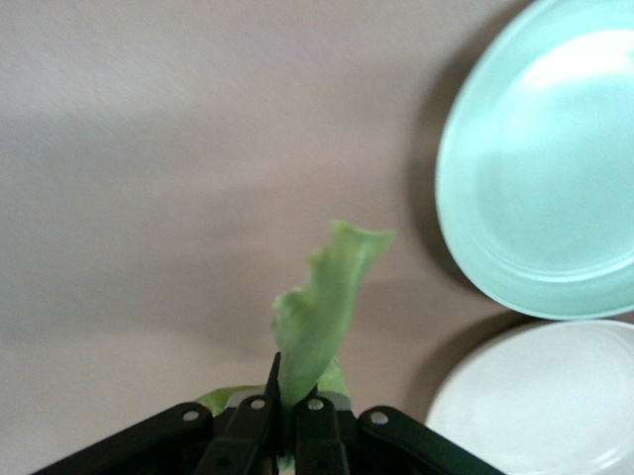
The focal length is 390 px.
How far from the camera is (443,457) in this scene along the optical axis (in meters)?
0.094

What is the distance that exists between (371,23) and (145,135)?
142 mm

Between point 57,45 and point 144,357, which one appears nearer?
point 57,45

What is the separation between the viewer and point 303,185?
23.7cm

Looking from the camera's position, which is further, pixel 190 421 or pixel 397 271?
pixel 397 271

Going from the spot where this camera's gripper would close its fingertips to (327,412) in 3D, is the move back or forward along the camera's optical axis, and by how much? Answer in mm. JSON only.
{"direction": "back", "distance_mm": 48}

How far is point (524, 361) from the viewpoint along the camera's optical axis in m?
0.284

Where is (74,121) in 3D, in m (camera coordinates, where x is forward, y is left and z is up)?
(0.220, 0.142, 0.070)

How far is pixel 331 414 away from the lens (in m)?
0.115

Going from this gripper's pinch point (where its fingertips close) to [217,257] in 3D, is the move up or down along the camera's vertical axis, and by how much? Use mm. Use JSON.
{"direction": "up", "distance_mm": 52}

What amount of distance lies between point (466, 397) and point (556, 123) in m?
0.204

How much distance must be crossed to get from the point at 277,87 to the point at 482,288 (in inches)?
6.66

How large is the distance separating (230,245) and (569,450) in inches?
12.80

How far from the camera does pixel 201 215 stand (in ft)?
0.797

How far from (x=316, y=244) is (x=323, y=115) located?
0.081 meters

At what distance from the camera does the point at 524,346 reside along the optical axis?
0.912ft

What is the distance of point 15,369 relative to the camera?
0.945ft

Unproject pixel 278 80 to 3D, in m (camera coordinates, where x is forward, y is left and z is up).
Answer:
(0.213, 0.023, 0.090)

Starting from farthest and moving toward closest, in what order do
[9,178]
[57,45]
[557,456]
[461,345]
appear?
[557,456] → [461,345] → [9,178] → [57,45]

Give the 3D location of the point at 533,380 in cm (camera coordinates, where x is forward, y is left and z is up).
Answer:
(29.2, -16.3, -10.6)

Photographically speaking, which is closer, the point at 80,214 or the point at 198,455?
the point at 198,455

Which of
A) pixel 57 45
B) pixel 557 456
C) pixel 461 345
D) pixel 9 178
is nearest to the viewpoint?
pixel 57 45

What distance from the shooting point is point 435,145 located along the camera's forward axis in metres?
0.228

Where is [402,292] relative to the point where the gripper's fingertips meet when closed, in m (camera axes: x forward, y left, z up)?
(0.102, -0.068, 0.027)

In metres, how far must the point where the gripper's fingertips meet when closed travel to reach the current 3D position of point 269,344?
0.121

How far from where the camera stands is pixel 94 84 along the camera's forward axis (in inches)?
8.39

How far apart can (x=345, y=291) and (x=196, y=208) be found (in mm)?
135
